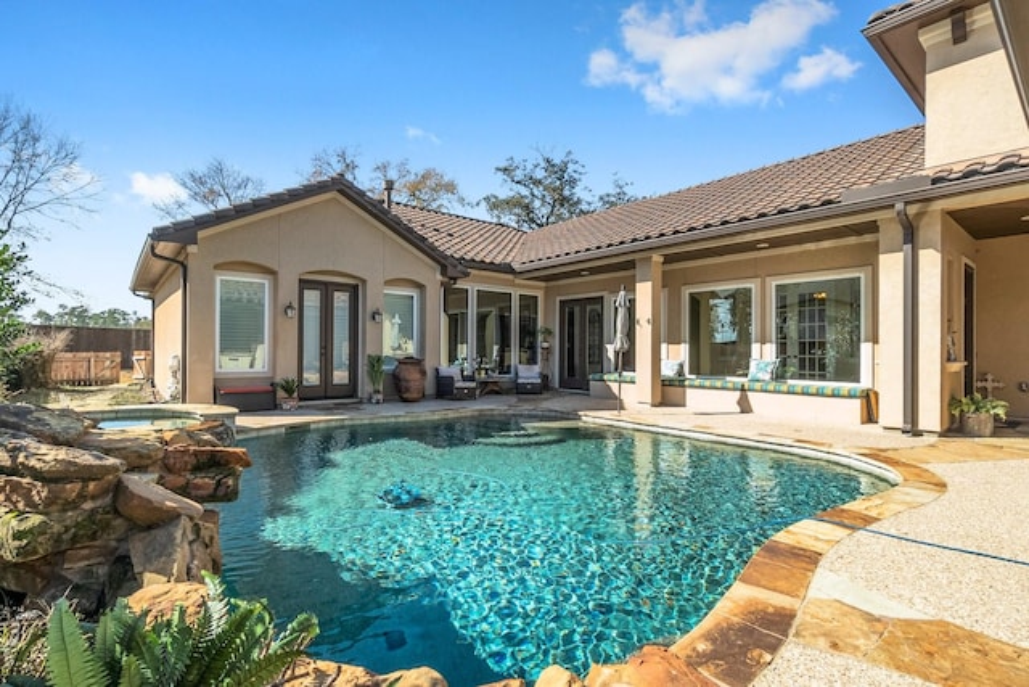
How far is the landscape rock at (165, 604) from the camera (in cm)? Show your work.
Opposite edges: (126, 603), (205, 599)
Real span ≈ 37.4 cm
Apparent span = √((205 − 126)² + (603 − 599)²) = 79 px
Focal length ≈ 520 px
Depth = focal length × real span ÷ apparent span = 520 × 37.4 ÷ 79 = 246.2 cm
